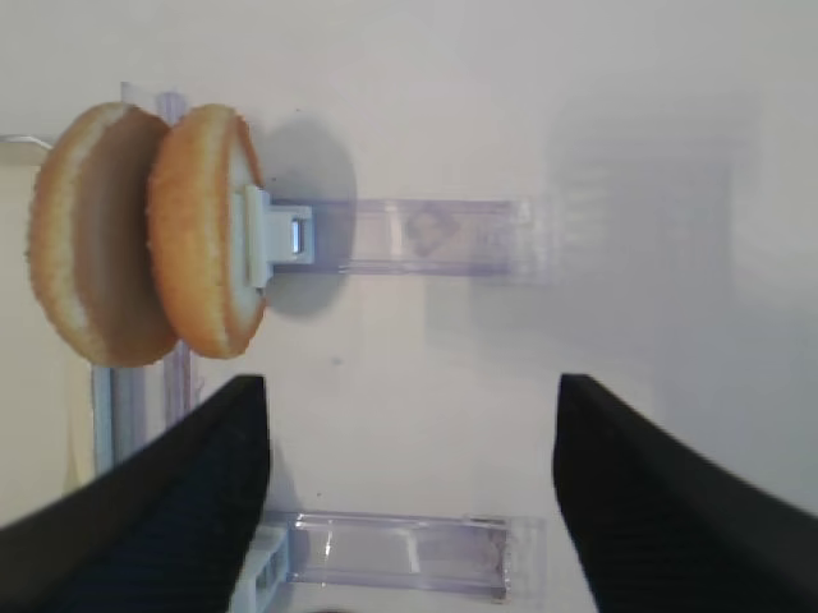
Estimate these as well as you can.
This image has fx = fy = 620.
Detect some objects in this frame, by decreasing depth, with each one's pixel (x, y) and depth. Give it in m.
white plastic clip: [275, 234]; 0.245 m
bread bun: [203, 166]; 0.195 m
bread bun: [90, 267]; 0.193 m

